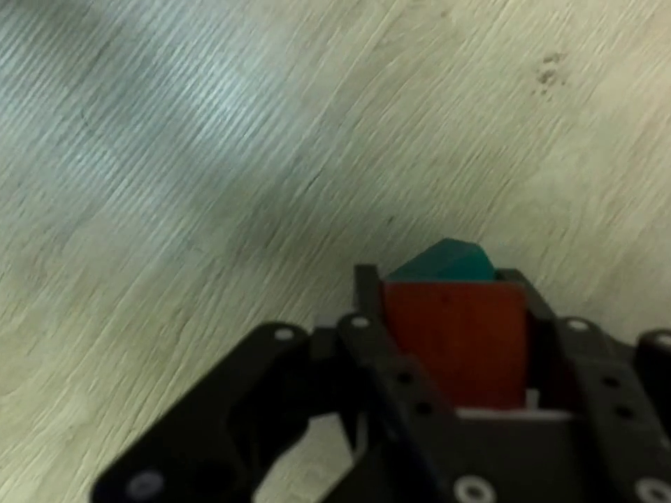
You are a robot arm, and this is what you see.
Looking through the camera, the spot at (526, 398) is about 0.142 metres away.
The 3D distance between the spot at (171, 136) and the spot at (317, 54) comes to 0.084 metres.
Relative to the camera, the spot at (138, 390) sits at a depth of 0.259 metres.
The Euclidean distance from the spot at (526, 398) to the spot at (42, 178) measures 0.235 metres.
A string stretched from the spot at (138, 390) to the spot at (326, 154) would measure 0.154 metres.
